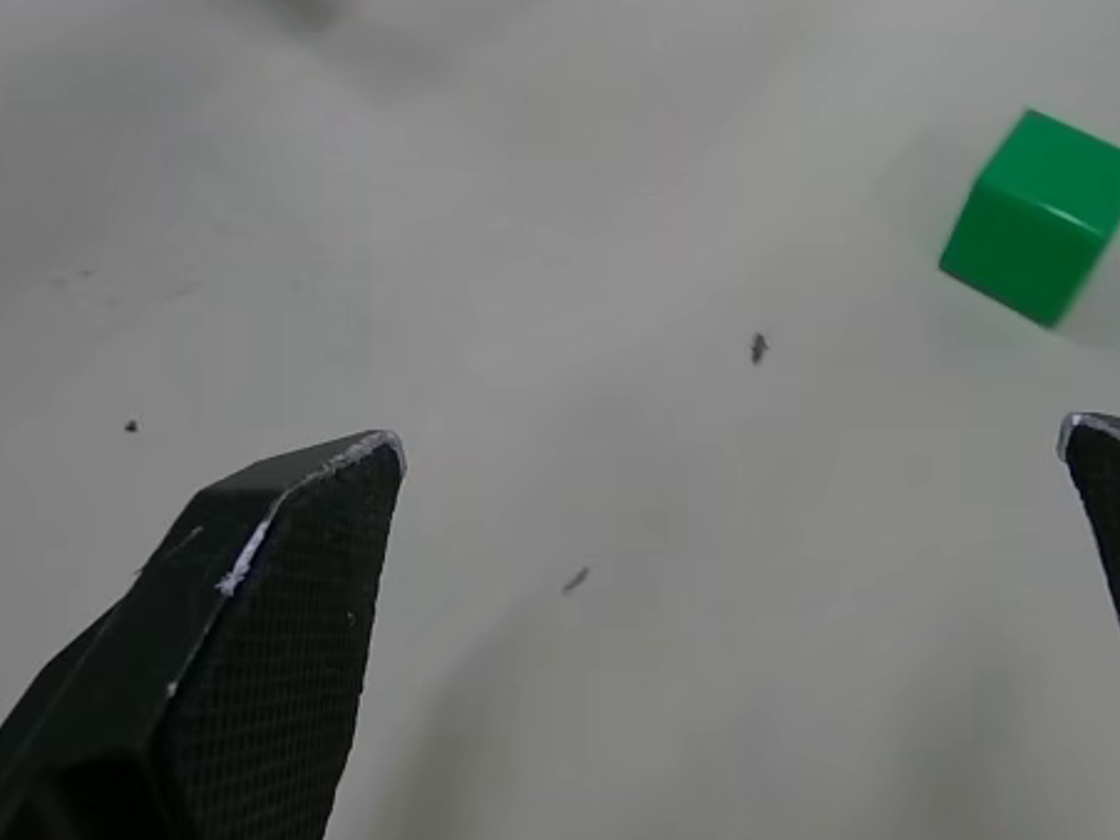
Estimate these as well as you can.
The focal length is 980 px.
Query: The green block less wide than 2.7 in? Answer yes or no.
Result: Yes
